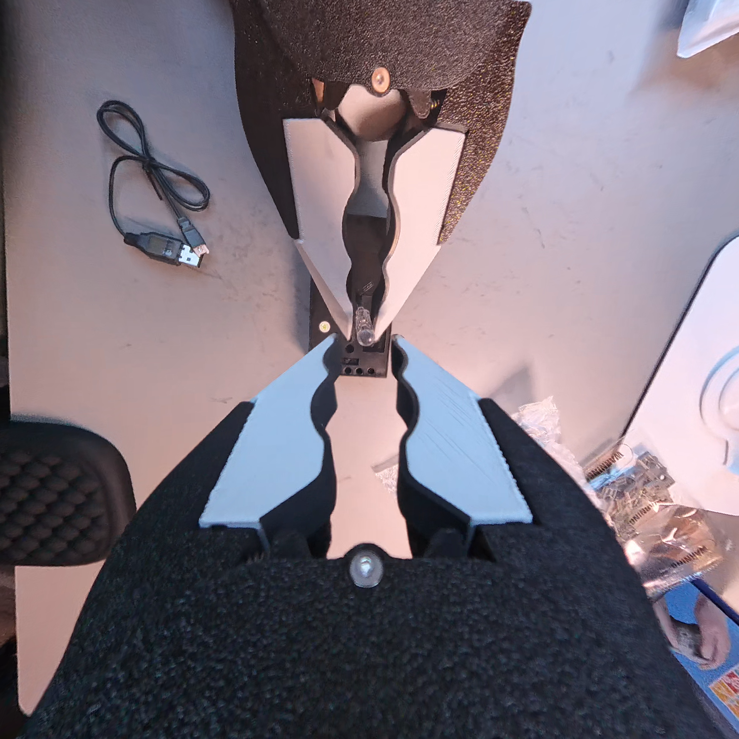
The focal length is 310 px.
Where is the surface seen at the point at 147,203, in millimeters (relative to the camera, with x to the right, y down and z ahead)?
(-148, -111, 207)

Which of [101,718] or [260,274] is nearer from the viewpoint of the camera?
[101,718]

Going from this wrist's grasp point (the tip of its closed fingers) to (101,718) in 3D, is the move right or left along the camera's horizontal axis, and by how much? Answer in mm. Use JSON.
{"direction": "left", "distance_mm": 33}

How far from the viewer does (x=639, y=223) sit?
222 mm

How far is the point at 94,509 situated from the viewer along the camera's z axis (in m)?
0.248

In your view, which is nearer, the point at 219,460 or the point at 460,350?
the point at 219,460

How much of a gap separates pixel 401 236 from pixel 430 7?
0.215 feet

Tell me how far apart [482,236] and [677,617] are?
40.8 cm

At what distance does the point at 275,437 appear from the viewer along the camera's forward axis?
0.268 ft

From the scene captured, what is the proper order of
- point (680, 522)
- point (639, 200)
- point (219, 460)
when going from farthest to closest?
point (680, 522) → point (639, 200) → point (219, 460)

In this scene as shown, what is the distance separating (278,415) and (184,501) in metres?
0.030

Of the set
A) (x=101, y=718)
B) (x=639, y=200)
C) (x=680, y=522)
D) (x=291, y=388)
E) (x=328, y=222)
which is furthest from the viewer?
(x=680, y=522)

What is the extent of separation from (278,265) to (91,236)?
0.125m

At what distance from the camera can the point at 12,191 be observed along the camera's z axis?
20.2 centimetres

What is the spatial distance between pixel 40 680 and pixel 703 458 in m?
0.682

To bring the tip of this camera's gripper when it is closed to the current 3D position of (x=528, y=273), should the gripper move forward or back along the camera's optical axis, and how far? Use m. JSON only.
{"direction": "forward", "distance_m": 0.077}

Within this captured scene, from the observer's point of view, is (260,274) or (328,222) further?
(260,274)

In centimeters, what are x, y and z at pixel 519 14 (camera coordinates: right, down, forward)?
(4.6, -10.8, 9.4)

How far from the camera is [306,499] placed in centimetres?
6.8

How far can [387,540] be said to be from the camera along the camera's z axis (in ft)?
0.955

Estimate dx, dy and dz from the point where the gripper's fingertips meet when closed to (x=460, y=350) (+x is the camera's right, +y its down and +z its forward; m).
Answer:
(0.072, 0.000, 0.091)

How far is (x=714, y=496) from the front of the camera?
0.285 meters

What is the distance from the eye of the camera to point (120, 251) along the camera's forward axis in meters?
0.214

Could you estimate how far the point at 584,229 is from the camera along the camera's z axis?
0.222 m

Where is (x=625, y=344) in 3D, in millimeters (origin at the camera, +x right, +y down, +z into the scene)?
(204, -20, 246)

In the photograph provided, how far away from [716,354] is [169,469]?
457 millimetres

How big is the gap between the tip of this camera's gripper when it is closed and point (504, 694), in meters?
0.127
